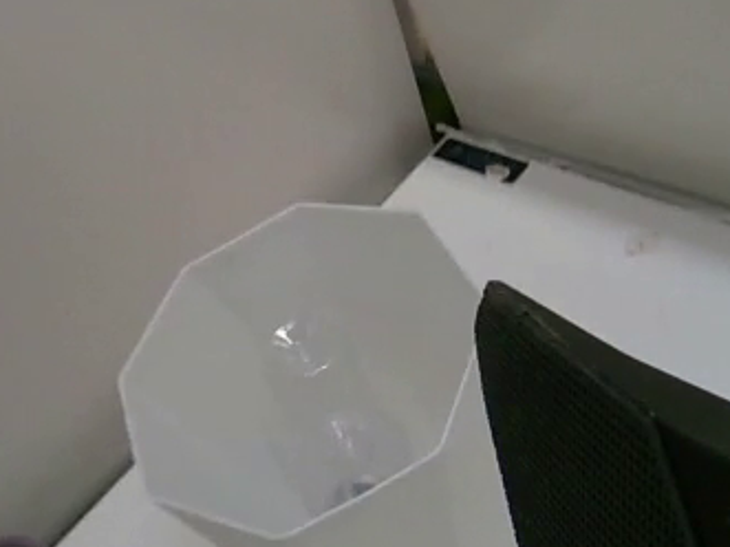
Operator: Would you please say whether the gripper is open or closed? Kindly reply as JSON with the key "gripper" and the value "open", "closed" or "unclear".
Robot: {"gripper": "unclear"}
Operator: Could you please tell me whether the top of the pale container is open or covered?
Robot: Open at the top
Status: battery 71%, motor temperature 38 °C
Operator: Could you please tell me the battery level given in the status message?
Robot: The battery level is 71%.
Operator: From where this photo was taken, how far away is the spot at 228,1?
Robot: approximately 751 mm
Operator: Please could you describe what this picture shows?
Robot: A pale, many-sided container with shiny clear items inside stands on a white surface, with a dark, textured gripper part at the right.
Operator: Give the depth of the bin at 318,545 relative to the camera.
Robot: approximately 427 mm
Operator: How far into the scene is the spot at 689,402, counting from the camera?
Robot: approximately 100 mm
